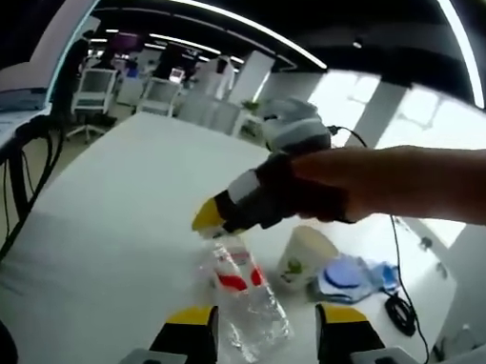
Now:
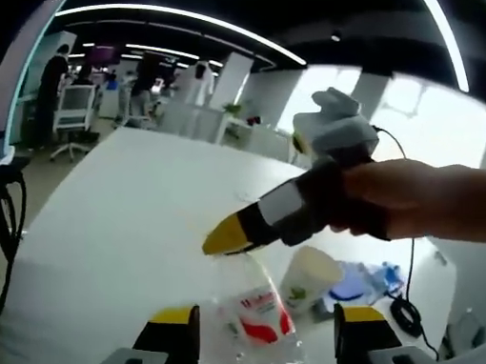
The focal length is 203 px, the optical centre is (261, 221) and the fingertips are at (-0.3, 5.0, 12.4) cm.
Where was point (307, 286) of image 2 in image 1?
[303, 258]
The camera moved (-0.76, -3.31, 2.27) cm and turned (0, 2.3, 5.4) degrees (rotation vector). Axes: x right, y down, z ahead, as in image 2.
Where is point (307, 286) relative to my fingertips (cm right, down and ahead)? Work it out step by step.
In image 1: (303, 258)
Lens distortion: too large to triangulate
Estimated depth ≈ 23.0 cm
Right of the camera ≈ 5.5 cm
Down from the camera ≈ 7.8 cm
Offset = (right, down, depth) − fingertips = (5.5, 7.8, 23.0) − (-0.3, 5.0, 12.4) = (5.8, 2.8, 10.6) cm
Between the fingers? no
